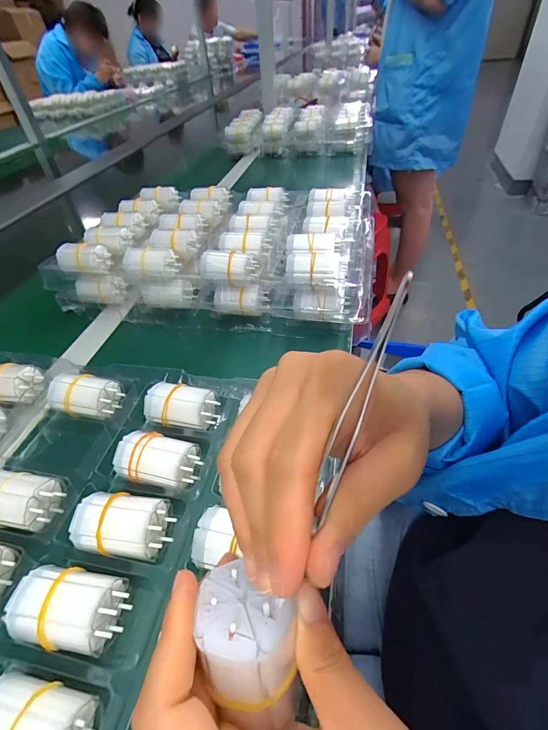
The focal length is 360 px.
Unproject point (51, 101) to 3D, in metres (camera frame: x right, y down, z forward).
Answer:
(-0.938, -1.109, 1.494)

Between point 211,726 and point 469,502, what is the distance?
20.4 cm

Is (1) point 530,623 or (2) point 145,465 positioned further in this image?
(2) point 145,465

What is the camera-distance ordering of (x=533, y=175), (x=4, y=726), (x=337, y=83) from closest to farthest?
(x=4, y=726), (x=337, y=83), (x=533, y=175)

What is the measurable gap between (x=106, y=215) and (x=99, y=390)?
0.299 m

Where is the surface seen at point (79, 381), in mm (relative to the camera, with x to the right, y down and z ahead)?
(-182, 16, 333)

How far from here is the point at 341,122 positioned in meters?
0.887

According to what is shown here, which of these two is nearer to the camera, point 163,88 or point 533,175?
point 163,88

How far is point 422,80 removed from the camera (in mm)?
1171

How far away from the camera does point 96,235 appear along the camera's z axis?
0.478 metres

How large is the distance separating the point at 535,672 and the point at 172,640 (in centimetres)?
18.1

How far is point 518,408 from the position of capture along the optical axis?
0.254m

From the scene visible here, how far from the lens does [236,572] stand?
146mm

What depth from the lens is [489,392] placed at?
247mm

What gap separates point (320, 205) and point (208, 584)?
0.487 metres

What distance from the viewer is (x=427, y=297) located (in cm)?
166.9

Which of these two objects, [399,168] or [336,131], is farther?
[399,168]

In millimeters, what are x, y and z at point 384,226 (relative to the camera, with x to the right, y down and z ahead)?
(375, -471, 1207)

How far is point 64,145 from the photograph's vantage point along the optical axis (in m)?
2.108

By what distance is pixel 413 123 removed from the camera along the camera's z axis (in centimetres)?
118.7

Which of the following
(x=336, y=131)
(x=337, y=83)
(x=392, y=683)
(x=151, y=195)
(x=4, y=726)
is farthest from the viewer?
(x=337, y=83)

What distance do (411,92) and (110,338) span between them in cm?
126.9

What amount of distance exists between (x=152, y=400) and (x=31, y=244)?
1.485 meters
